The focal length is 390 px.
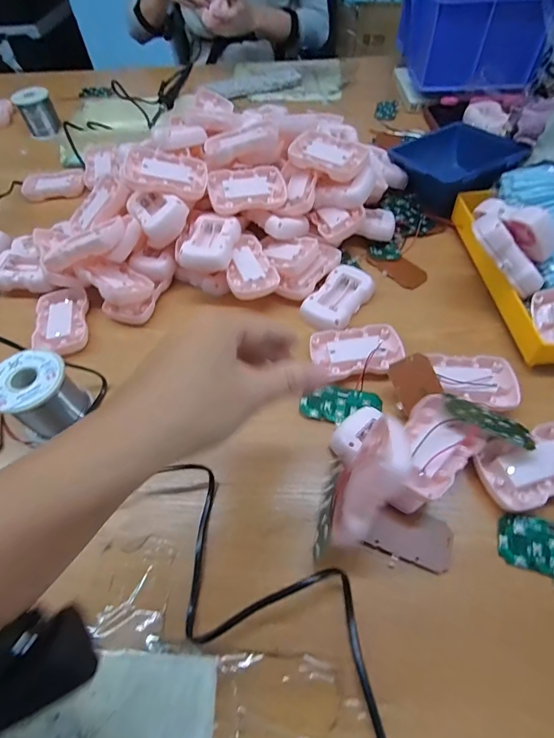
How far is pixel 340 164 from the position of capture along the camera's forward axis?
0.438 metres

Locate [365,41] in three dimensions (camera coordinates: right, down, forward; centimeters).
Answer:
(39.7, -147.4, 173.4)

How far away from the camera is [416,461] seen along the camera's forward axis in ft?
0.948

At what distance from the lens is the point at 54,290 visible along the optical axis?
0.448 meters

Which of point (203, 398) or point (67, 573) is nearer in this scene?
point (203, 398)

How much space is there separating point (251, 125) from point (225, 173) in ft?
0.280

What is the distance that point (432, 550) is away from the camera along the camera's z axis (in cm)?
28.6

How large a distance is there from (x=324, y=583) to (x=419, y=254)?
1.256 ft

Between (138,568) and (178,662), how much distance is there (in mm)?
69

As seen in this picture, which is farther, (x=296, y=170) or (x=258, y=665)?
(x=296, y=170)

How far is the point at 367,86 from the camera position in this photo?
80.6 centimetres

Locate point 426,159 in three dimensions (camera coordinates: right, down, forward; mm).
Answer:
(217, -303, 559)

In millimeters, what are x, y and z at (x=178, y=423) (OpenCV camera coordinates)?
(-43, 24, 168)

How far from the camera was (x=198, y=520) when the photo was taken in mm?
305

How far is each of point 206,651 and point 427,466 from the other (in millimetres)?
199

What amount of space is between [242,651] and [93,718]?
0.096m

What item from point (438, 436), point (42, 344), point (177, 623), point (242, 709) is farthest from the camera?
point (42, 344)

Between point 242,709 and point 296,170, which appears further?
point 296,170

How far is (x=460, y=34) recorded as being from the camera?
0.604 metres

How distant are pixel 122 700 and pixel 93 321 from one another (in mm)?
343

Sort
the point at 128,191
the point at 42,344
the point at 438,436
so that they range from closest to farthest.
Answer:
1. the point at 438,436
2. the point at 42,344
3. the point at 128,191

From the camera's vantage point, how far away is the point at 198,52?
3.185 ft

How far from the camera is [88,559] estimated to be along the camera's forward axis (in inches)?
11.58
